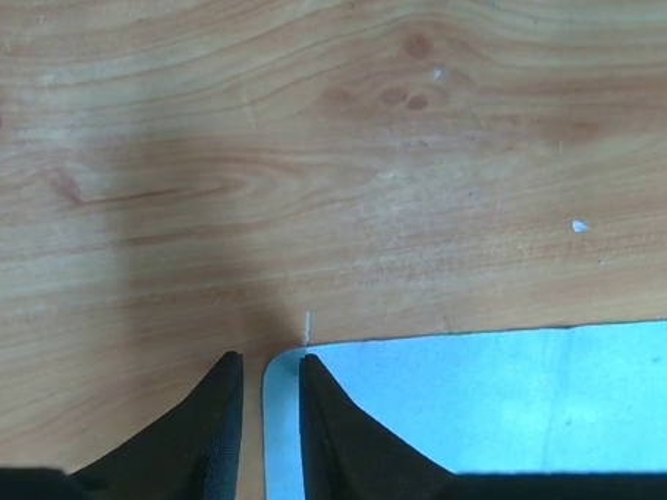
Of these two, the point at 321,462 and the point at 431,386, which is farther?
the point at 431,386

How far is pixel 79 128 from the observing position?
12.5 centimetres

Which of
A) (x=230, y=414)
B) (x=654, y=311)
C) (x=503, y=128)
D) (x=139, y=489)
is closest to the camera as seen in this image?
(x=139, y=489)

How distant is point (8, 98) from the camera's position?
12.1cm

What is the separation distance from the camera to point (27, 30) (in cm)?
11.8

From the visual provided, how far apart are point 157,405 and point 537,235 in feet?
0.325

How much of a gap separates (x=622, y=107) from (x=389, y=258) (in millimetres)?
61

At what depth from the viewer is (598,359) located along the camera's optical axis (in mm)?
169

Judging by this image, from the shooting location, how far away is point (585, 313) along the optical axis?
164 mm

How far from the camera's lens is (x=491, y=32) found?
0.449 ft

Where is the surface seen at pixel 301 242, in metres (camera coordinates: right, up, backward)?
(-0.008, 0.001, -0.143)

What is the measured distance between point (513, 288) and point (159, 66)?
3.78 inches

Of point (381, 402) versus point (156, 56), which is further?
point (381, 402)

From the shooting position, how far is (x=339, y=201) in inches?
5.58

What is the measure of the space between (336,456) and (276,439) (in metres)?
0.077

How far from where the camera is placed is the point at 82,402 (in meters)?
0.144

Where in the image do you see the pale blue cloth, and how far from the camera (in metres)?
(546, 392), 0.169 metres

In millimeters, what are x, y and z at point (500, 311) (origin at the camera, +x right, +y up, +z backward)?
(40, -15, -159)
